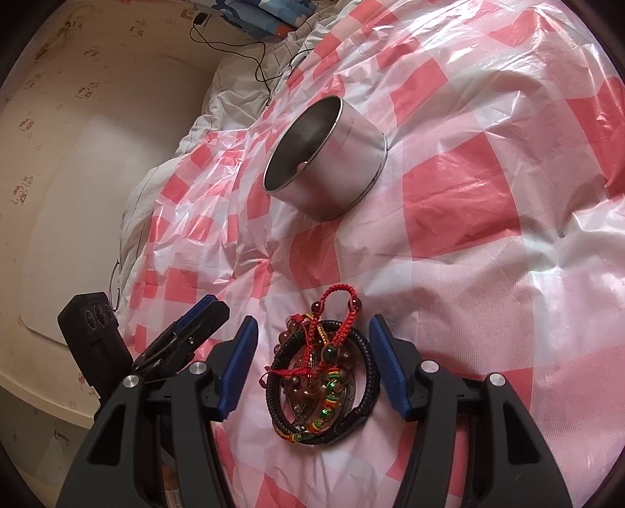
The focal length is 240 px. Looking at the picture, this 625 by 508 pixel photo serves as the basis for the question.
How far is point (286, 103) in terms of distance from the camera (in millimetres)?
414

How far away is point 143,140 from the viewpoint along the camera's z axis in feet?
2.185

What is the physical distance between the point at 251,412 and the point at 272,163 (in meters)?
0.227

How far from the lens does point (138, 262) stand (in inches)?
16.55

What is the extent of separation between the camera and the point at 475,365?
73mm

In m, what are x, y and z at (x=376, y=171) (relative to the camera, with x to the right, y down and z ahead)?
(0.044, -0.064, 0.156)

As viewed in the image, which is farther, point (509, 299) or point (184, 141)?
point (184, 141)

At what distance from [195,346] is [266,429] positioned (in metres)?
0.088

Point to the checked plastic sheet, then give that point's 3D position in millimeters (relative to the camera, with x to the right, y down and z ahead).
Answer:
(488, 274), at (72, 5, 80)

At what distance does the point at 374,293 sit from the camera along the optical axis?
4.98 inches

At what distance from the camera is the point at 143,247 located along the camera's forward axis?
1.415ft

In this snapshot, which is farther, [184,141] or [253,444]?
[184,141]

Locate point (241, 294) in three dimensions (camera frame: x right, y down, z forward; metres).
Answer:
(-0.092, 0.040, 0.294)

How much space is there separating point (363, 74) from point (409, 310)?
0.261 metres

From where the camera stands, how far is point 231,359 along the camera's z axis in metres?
0.088

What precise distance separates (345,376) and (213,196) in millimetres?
432

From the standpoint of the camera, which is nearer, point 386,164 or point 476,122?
point 476,122

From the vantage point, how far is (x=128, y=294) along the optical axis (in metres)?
0.405
